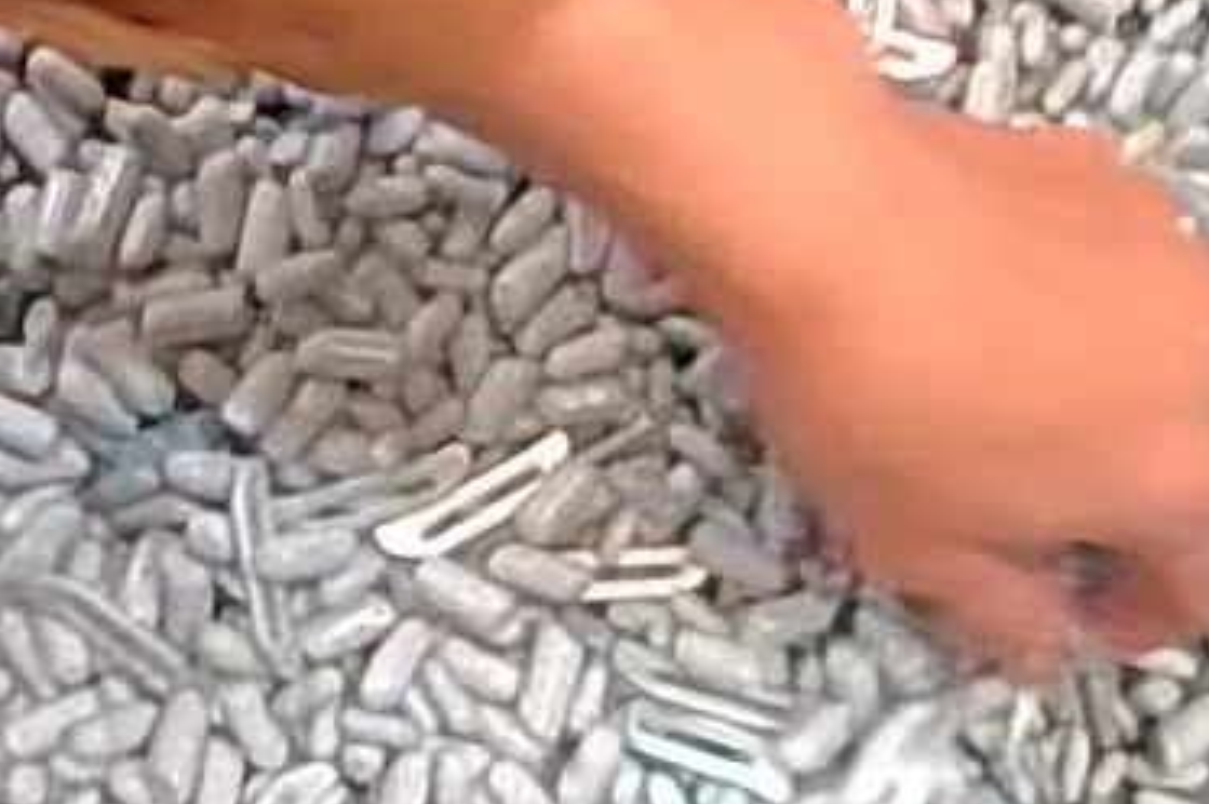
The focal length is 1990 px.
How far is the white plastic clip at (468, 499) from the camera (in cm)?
37.8
